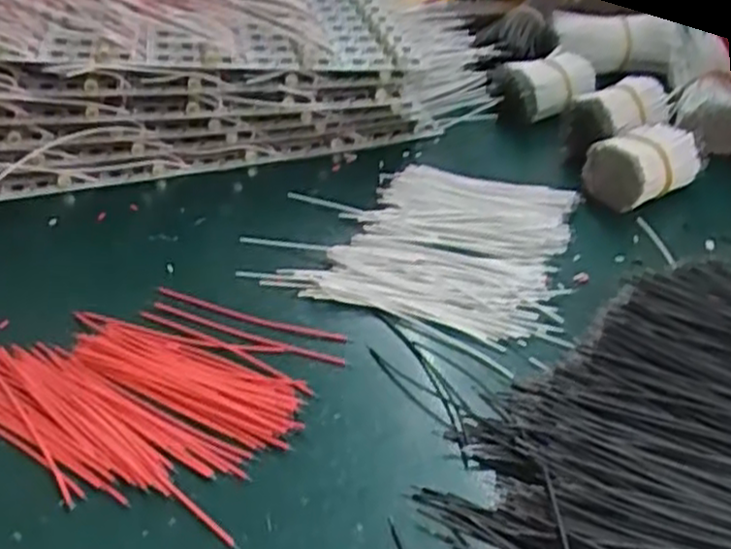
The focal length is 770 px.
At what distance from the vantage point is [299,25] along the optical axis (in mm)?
444

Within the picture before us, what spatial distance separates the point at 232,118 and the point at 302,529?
0.236 m

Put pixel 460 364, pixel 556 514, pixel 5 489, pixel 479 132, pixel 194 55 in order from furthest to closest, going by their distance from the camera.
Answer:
pixel 479 132 → pixel 194 55 → pixel 460 364 → pixel 5 489 → pixel 556 514

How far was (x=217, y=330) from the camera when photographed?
28.7 cm

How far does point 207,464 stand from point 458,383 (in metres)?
0.086

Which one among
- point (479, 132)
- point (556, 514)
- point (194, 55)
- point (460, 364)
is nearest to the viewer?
point (556, 514)

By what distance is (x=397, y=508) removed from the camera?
221 millimetres

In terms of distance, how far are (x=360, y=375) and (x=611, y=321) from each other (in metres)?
0.088

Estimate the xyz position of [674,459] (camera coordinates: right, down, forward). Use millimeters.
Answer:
(88, 53, 221)

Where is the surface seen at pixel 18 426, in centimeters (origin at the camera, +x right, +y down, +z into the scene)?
(-11.1, 4.9, 24.8)

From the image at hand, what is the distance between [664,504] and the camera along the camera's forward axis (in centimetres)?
20.9

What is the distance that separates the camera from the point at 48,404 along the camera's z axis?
0.835 feet

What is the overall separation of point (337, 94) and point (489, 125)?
10.3 cm

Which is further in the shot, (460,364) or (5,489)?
(460,364)

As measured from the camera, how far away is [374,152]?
41.7 cm

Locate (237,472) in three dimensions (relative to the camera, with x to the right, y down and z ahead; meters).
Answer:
(-0.039, 0.060, 0.233)

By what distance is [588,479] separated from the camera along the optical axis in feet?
0.708

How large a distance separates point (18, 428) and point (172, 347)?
56mm

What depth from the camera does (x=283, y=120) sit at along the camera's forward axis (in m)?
0.395

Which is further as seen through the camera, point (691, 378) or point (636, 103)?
point (636, 103)

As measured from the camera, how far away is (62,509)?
22.2 cm

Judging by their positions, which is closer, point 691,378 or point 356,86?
point 691,378

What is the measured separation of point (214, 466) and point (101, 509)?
3.4 centimetres
